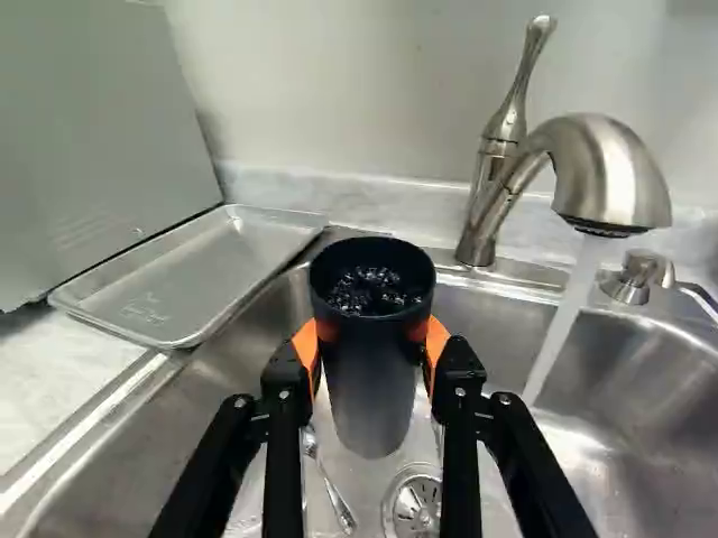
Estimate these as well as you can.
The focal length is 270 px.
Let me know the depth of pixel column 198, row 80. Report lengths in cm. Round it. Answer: 47 centimeters
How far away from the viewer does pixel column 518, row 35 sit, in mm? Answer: 321 millimeters
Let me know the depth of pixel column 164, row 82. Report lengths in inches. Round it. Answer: 15 inches
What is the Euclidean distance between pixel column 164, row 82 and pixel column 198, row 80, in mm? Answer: 113 millimeters
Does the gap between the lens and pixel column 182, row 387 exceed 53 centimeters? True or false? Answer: False
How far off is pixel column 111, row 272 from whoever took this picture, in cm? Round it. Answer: 36 centimeters
